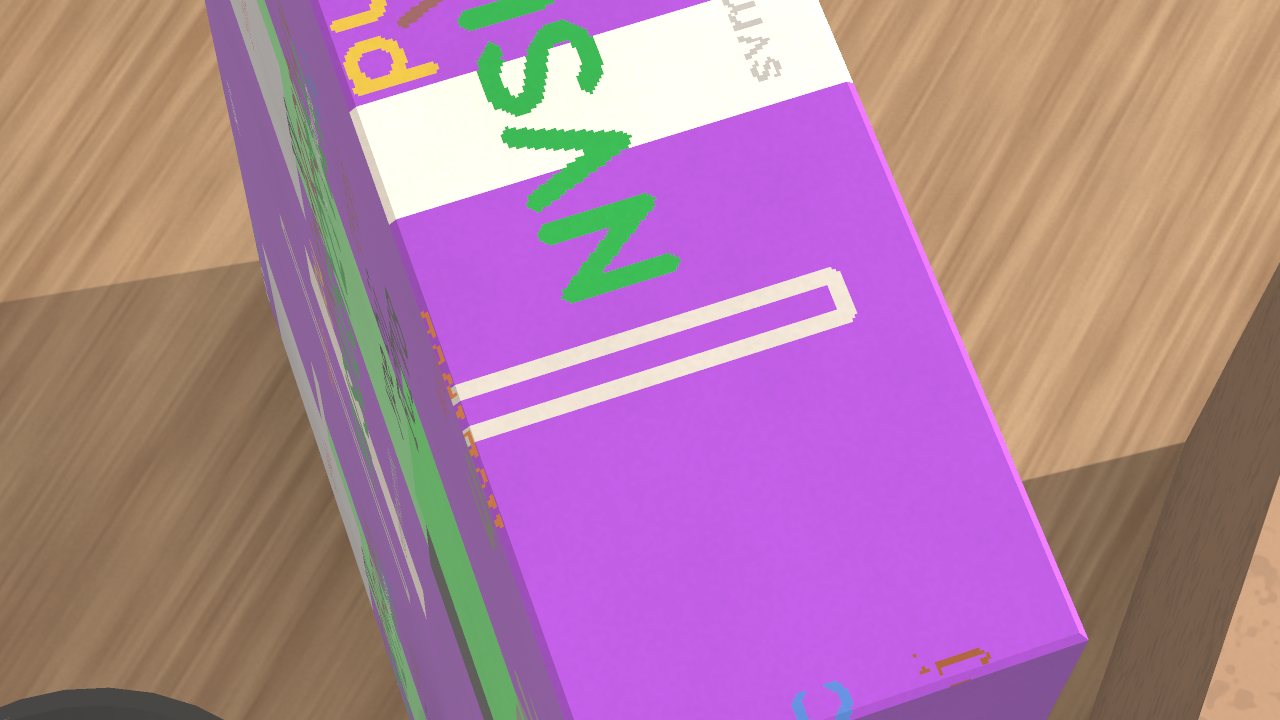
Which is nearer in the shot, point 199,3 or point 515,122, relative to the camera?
point 515,122

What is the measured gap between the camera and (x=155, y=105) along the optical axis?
0.671m

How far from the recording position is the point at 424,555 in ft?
1.409

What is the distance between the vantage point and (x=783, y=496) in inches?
12.39

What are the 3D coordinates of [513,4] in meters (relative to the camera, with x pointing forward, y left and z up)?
(0.335, 0.014, 0.038)

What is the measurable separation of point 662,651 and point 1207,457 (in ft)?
0.896

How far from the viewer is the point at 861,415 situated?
318 mm

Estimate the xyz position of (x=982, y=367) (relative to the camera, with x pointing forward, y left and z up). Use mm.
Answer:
(653, -72, -2)

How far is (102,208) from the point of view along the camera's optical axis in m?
0.661

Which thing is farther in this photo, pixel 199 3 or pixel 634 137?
pixel 199 3

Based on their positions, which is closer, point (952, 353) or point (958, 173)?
point (952, 353)

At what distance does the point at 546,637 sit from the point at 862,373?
0.043m

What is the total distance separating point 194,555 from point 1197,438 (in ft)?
0.662

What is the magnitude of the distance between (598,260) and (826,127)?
0.029m

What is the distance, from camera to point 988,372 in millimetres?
652

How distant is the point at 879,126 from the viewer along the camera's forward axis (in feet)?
2.210

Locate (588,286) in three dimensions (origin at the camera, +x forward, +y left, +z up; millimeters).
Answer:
(323, 5, 8)

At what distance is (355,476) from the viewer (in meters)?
0.538

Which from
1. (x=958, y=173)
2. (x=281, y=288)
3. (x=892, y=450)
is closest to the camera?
(x=892, y=450)

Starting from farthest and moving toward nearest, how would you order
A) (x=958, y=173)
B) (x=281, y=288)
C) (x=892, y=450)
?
1. (x=958, y=173)
2. (x=281, y=288)
3. (x=892, y=450)

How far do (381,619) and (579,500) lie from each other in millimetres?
296

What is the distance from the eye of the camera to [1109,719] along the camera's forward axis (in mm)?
563

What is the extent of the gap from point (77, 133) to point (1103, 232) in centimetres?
22.0
